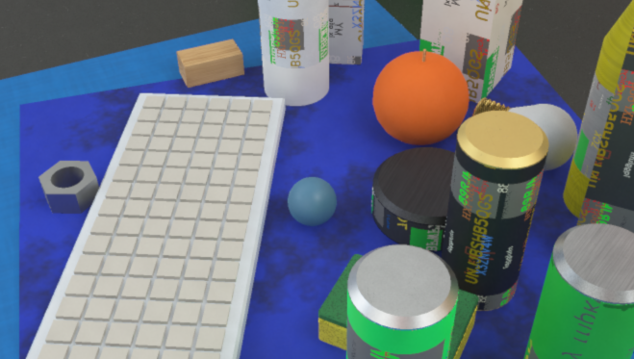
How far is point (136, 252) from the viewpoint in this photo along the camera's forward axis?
548 mm

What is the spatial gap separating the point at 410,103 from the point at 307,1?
12.1 cm

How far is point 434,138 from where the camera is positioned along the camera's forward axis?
2.063 feet

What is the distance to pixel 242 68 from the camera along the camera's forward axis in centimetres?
73.7

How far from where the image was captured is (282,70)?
0.681m

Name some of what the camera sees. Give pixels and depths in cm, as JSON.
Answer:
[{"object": "block", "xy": [210, 63], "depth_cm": 71.9}, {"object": "can", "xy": [493, 203], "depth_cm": 45.6}, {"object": "ball", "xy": [312, 201], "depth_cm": 56.4}]

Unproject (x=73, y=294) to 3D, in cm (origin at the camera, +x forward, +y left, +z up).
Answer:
(52.2, 16.1, -7.6)

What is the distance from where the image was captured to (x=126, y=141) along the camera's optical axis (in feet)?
2.122

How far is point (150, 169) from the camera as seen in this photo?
2.016 ft

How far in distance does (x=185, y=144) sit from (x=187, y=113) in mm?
43

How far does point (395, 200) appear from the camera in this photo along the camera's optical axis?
55.7cm

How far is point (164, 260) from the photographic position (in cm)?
54.2

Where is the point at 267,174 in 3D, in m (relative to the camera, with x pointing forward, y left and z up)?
(0.613, 0.038, 0.004)

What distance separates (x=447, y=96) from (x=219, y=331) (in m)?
0.258
